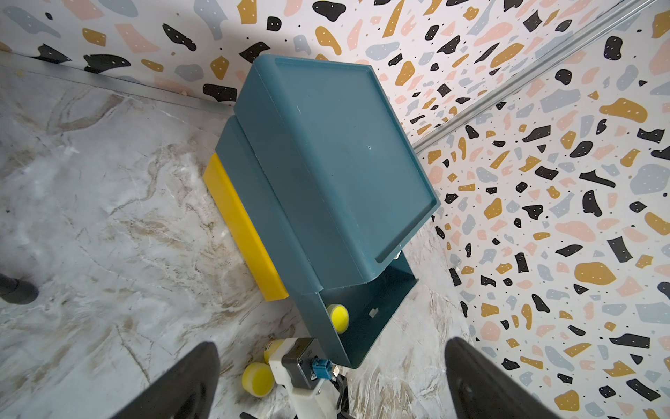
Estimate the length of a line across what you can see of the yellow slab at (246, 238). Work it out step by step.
Physical span ≈ 19.3 cm
Endpoints: (208, 164), (278, 299)
Span in pixels = √((278 − 208)² + (299 − 164)²) = 152 px
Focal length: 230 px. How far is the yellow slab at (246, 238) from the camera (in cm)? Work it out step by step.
Depth = focal length × physical span ÷ span in pixels = 230 × 19.3 ÷ 152 = 29.2 cm
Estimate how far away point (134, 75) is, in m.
0.35
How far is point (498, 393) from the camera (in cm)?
6.5
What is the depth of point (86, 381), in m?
0.23
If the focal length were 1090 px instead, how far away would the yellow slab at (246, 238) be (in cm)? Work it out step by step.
Depth = focal length × physical span ÷ span in pixels = 1090 × 19.3 ÷ 152 = 138.4 cm
